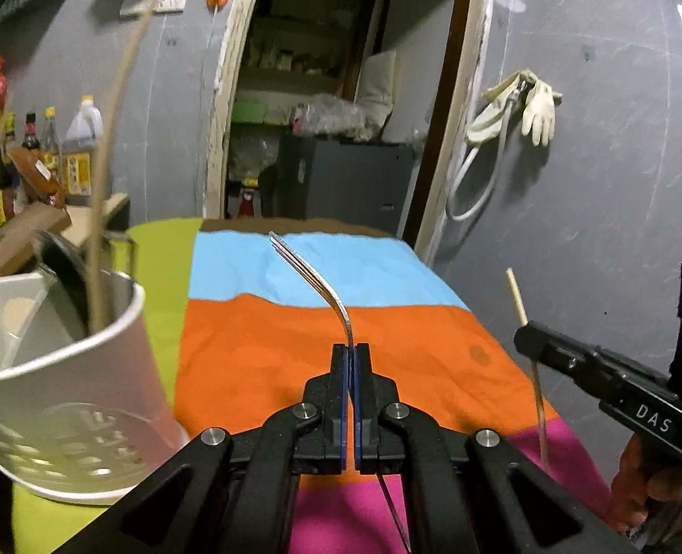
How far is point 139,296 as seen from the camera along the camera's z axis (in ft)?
0.315

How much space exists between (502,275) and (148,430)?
95.1cm

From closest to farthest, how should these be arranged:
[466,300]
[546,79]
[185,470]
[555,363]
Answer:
1. [185,470]
2. [555,363]
3. [546,79]
4. [466,300]

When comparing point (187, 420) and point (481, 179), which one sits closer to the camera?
point (187, 420)

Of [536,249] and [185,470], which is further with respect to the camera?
[536,249]

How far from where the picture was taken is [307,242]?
431mm

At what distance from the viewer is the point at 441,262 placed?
1.055 metres

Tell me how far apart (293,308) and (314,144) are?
919 millimetres

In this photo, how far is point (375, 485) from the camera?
15.9cm

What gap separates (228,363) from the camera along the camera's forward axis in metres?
0.224

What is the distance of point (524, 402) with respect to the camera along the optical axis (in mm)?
233

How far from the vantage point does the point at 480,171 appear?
856mm

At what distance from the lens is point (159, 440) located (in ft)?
0.364

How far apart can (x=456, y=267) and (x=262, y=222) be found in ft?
2.572

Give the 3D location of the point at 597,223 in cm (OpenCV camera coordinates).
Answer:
(64.7, -13.7, 52.2)

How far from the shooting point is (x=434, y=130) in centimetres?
89.2

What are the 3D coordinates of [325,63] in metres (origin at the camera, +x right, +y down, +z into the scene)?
(-0.115, -1.447, 1.609)

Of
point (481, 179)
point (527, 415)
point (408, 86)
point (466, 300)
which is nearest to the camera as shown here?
point (527, 415)

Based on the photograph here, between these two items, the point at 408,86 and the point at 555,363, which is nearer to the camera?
the point at 555,363

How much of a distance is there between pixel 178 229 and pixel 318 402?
1.349ft

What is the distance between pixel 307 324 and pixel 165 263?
0.196 meters

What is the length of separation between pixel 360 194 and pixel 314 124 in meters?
0.369

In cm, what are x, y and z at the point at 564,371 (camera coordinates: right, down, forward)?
(11.6, 4.9, 11.4)
